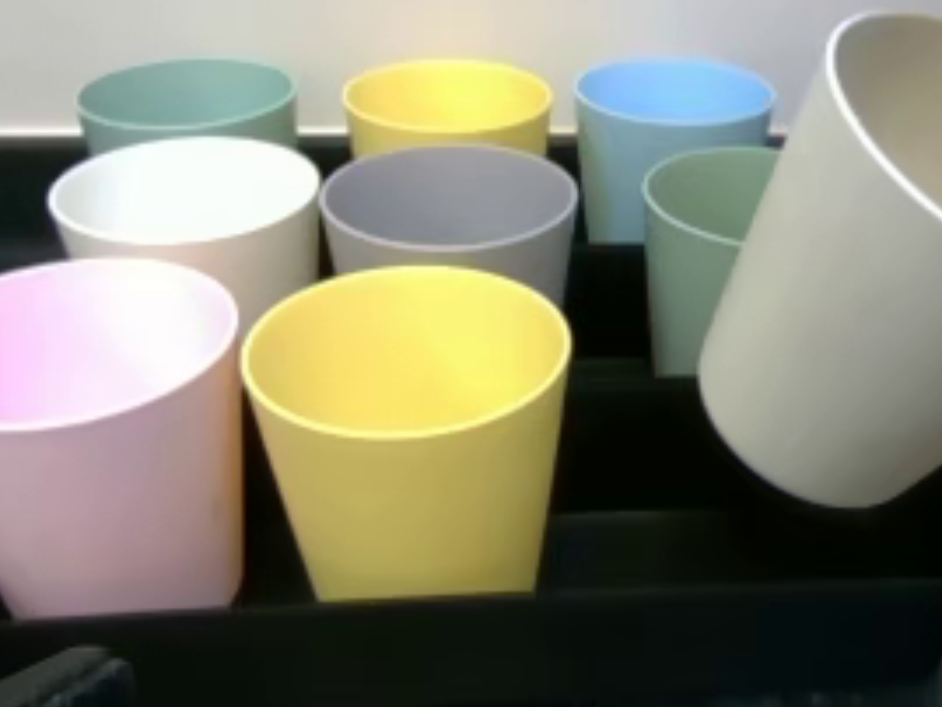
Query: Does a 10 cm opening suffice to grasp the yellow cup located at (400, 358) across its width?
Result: yes
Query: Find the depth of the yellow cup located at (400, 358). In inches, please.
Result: 12 in
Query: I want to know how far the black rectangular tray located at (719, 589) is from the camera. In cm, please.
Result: 26 cm
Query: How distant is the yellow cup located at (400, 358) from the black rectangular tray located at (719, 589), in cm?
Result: 10 cm
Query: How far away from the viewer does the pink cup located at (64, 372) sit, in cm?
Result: 28 cm
